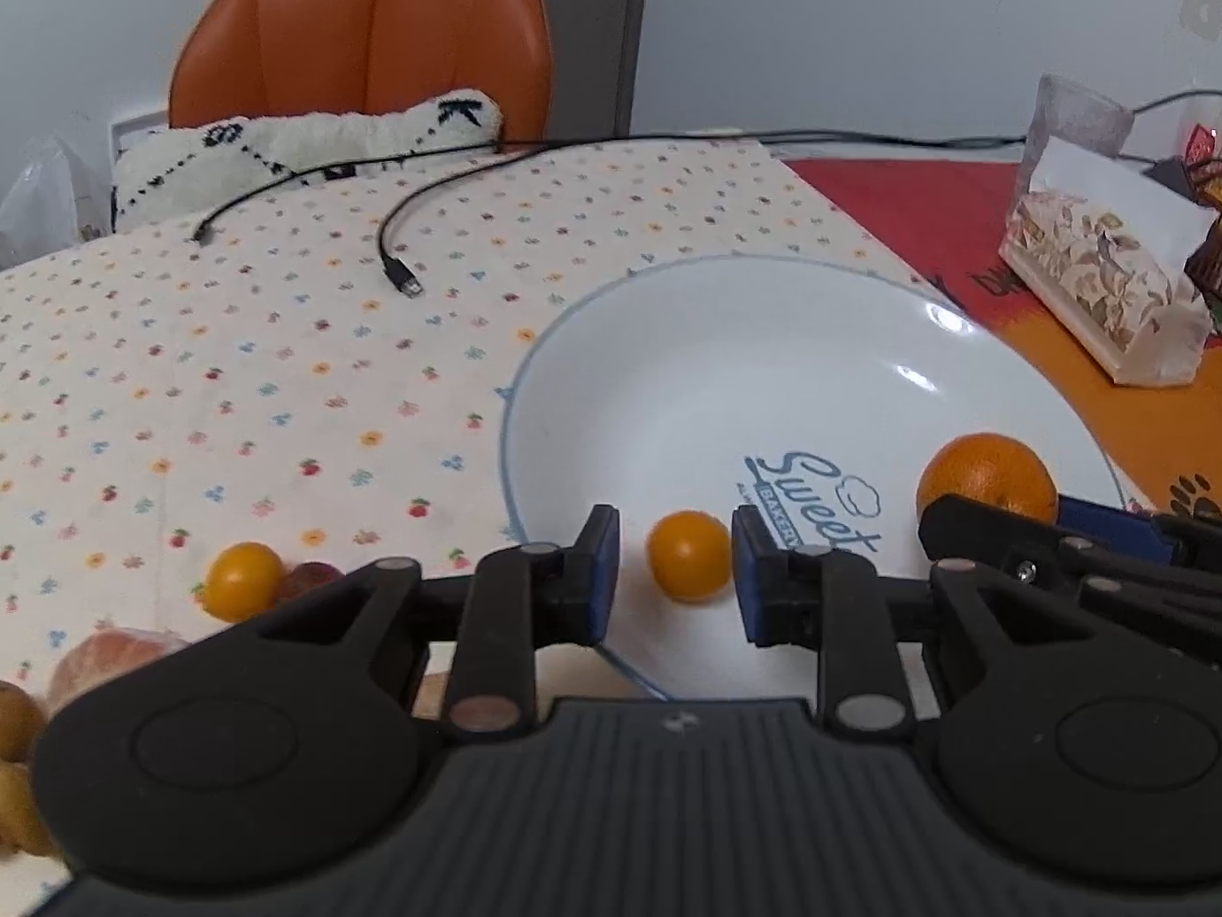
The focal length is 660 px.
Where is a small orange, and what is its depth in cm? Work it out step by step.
Location: (687, 546)
Opposite edges: (688, 511), (688, 602)
Apparent size = 602 - 511 = 91 px
True size: about 2.6 cm
Distance from the camera = focal length * true size / apparent size = 660 * 2.6 / 91 = 18.9 cm
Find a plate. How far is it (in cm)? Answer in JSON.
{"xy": [801, 390], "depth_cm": 25.9}
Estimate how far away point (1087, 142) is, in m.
0.37
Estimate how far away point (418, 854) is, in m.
0.04
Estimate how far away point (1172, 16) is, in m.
0.52
